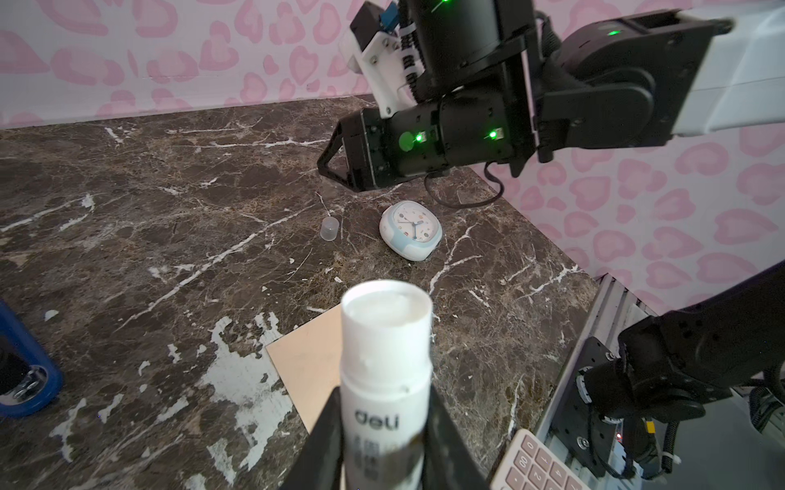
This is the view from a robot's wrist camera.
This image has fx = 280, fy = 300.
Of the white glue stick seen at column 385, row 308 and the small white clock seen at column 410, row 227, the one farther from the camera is the small white clock.
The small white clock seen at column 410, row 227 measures 0.098 m across.
